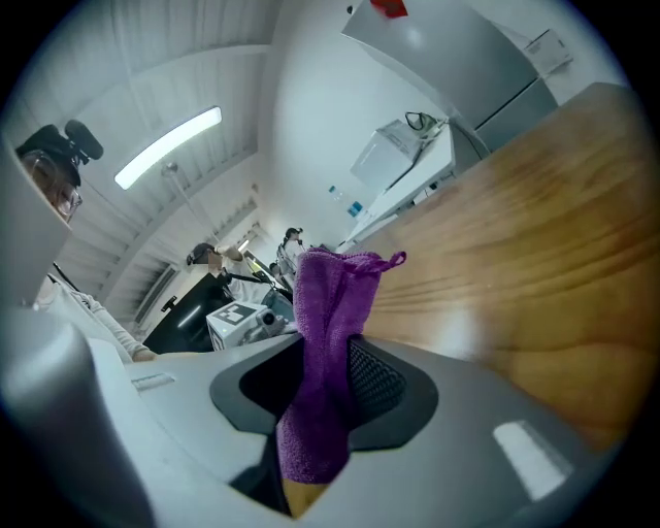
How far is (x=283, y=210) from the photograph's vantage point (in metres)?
3.452

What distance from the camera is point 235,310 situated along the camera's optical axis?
212mm

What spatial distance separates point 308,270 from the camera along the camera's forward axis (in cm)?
10.0

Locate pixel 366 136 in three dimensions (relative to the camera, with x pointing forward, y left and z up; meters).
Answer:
(1.351, -0.394, 1.278)

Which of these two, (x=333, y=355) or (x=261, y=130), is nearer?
(x=333, y=355)

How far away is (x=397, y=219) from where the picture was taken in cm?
46.5

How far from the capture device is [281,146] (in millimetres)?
2066

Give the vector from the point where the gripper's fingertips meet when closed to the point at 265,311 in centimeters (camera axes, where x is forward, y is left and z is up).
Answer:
(11.0, 8.7, -2.5)

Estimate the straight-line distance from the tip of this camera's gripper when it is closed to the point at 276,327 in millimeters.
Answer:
139

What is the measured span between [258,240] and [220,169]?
2.516 meters

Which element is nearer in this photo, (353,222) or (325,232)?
(353,222)

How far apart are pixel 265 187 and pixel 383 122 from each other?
2762 millimetres

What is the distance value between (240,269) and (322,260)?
1.439 meters

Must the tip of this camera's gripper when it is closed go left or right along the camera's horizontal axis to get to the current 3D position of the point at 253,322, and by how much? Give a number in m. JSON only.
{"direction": "left", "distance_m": 0.102}

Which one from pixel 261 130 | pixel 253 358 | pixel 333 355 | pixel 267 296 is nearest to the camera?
pixel 253 358

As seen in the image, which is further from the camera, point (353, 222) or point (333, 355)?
point (353, 222)

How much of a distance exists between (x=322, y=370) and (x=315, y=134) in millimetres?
2259

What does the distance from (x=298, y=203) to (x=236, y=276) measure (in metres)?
2.072

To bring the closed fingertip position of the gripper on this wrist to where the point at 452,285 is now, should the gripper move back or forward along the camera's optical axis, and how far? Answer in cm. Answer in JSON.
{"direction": "forward", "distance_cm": 4.0}

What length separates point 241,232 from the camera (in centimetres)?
424.8

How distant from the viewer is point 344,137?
4.879 ft

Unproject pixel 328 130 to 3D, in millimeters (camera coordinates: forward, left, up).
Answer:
(1513, 3, 1505)

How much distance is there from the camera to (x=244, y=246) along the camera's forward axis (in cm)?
424.1

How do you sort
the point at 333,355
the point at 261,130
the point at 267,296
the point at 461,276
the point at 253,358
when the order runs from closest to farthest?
the point at 253,358 < the point at 333,355 < the point at 461,276 < the point at 267,296 < the point at 261,130

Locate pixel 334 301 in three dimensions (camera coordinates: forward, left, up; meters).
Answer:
(0.100, -0.004, -0.028)

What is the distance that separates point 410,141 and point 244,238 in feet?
15.238

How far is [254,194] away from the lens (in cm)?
369.8
